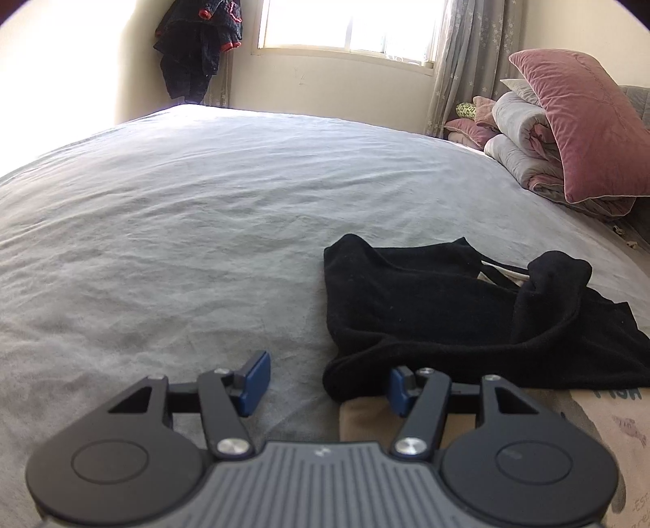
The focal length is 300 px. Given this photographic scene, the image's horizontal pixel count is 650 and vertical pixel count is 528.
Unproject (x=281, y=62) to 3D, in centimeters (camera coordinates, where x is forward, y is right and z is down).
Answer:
(183.3, -31.1, -170.2)

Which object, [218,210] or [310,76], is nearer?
[218,210]

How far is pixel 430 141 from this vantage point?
3.465ft

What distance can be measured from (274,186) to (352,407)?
313 millimetres

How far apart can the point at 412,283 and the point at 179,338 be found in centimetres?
16.0

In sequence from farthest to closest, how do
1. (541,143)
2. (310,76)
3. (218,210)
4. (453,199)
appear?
1. (310,76)
2. (541,143)
3. (453,199)
4. (218,210)

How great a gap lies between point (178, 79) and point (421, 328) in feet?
7.255

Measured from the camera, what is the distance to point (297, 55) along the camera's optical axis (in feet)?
5.896

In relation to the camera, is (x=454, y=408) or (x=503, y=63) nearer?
(x=454, y=408)

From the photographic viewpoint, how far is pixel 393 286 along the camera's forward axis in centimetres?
21.0

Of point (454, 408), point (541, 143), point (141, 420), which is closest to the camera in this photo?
point (141, 420)

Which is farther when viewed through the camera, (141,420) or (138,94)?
(138,94)

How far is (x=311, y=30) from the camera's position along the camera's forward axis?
1.729 m

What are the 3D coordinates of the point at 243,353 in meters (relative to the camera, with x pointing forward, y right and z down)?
(0.163, -0.044, 0.037)

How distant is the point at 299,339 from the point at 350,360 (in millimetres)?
47

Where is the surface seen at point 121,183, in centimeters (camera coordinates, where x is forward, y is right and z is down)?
(35.7, -29.5, -15.2)

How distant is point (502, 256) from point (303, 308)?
0.834 ft

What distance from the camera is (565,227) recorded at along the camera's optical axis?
0.464 m

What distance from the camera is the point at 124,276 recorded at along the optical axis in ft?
0.653

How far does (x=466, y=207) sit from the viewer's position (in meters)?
0.429

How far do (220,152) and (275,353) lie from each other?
1.594 feet

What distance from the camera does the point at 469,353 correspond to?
143mm

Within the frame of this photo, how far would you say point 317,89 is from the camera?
194.6 centimetres
